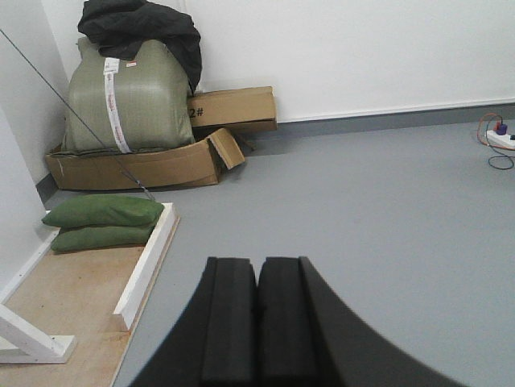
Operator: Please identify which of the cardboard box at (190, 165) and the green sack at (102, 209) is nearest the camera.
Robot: green sack
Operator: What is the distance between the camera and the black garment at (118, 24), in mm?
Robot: 1976
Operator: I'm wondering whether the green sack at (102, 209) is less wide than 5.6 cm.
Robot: no
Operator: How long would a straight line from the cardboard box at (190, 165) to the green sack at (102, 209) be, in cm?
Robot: 51.8
